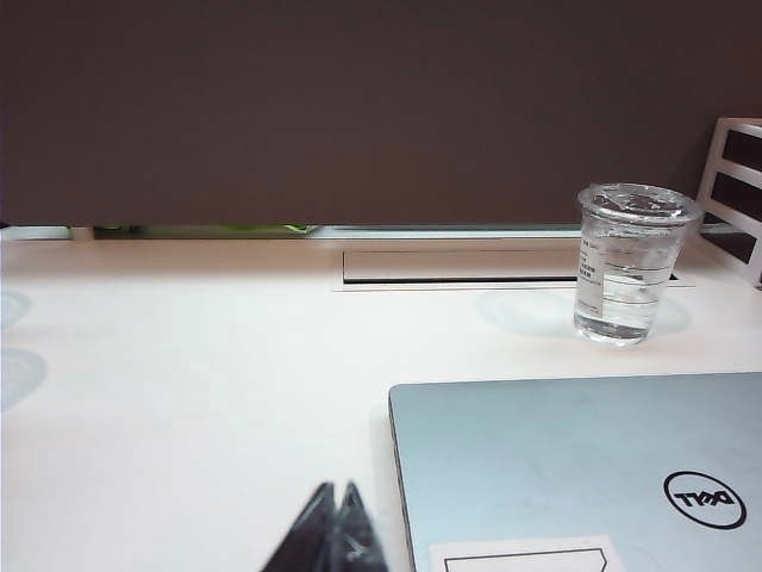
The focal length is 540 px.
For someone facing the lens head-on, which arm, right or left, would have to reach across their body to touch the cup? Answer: right
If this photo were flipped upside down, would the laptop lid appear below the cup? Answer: no
